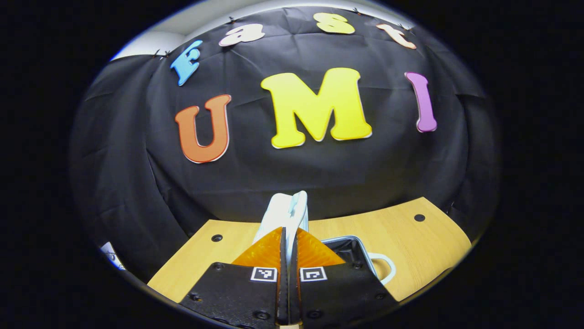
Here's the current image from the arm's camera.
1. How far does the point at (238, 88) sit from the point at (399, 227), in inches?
Approximately 32.1 inches.
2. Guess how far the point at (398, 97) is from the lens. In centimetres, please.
I'd say 36.1 centimetres.
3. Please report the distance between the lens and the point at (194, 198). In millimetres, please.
Around 568 millimetres.
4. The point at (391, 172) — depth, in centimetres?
44.3 centimetres or so.
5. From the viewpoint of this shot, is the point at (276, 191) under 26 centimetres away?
no
